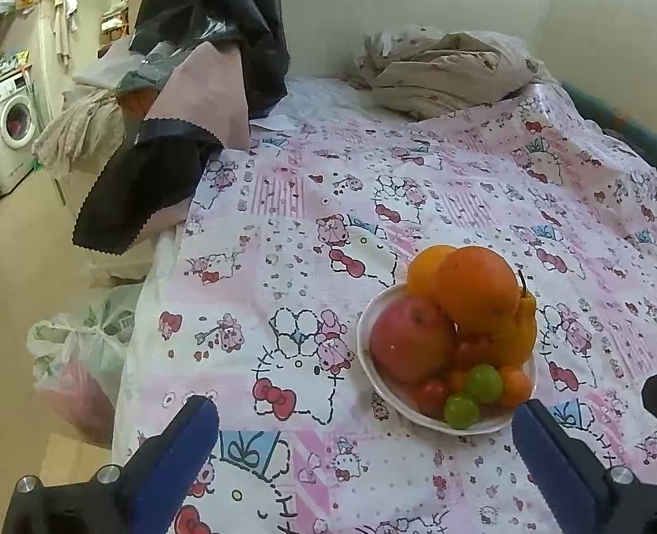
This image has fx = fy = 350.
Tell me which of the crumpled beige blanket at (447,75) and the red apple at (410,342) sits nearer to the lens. the red apple
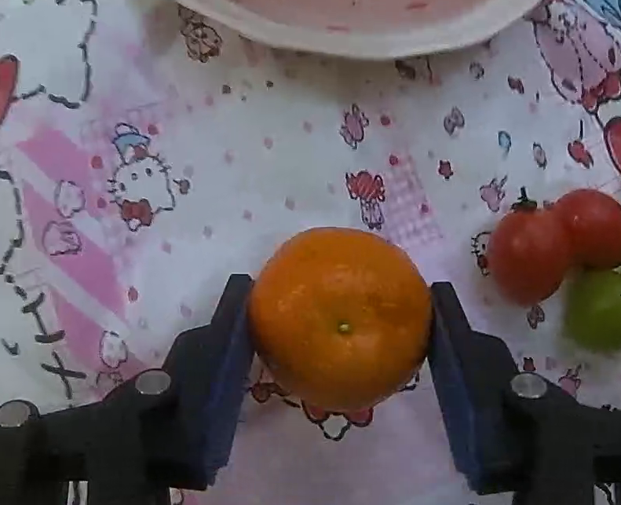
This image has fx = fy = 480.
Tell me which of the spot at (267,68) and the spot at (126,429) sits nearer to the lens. the spot at (126,429)
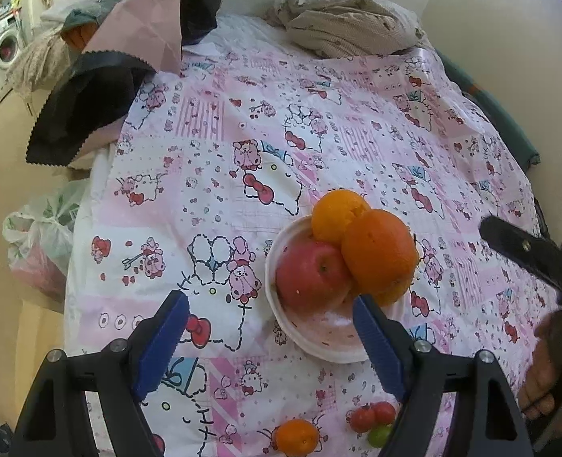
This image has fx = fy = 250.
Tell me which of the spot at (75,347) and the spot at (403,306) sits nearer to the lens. the spot at (75,347)
